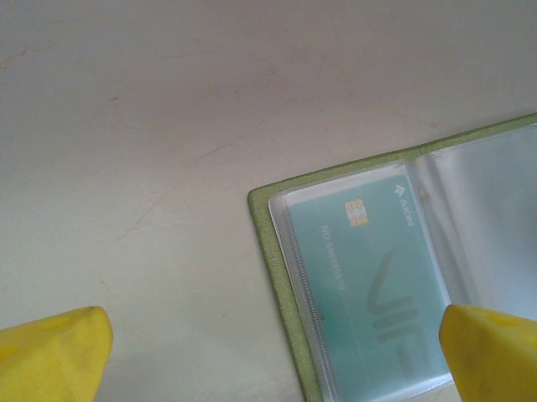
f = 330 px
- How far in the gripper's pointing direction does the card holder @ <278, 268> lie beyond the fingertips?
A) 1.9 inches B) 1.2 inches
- A
